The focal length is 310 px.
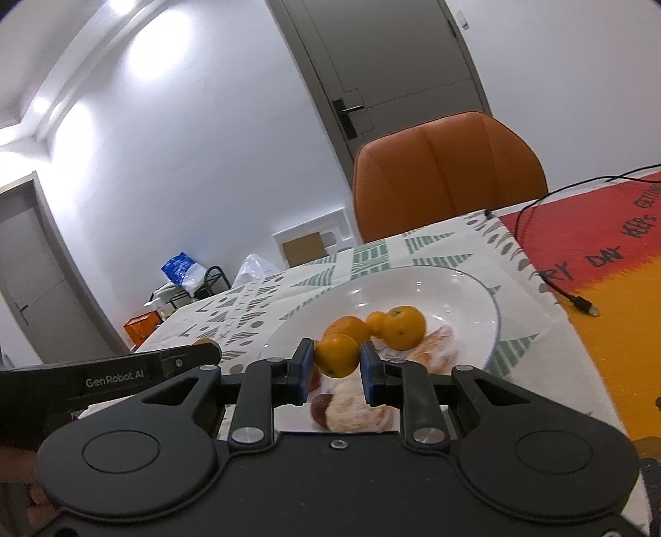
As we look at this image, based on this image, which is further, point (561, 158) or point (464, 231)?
point (561, 158)

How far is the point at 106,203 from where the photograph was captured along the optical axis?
73.28 inches

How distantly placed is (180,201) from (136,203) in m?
0.43

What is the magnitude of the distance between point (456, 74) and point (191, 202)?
5.747 feet

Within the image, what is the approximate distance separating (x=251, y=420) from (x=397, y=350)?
8.02 inches

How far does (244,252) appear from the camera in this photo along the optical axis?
6.278ft

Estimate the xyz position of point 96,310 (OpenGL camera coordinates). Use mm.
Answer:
(-2157, -335, -2090)

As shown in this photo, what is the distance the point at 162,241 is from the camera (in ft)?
6.40

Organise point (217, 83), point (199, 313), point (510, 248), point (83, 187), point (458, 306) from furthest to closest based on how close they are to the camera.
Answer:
point (83, 187)
point (217, 83)
point (199, 313)
point (510, 248)
point (458, 306)

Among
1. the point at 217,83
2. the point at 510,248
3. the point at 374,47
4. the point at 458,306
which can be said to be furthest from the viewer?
the point at 217,83

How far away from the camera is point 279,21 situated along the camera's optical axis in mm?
1254

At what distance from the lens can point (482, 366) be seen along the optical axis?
0.16 m

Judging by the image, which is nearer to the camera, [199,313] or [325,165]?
[199,313]

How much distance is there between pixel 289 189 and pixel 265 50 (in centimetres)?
84.6

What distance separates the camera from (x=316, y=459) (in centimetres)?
5.0

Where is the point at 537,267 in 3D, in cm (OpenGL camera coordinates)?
(21.4, 0.6, -28.5)

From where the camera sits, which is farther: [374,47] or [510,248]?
[374,47]

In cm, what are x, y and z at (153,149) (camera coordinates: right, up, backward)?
(-123.2, 81.6, -165.0)

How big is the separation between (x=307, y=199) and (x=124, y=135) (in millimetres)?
1437

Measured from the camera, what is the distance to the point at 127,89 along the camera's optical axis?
57.37 inches

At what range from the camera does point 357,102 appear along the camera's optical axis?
144.4 centimetres

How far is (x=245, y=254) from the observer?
192.0 cm

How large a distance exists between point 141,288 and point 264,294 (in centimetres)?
226.1
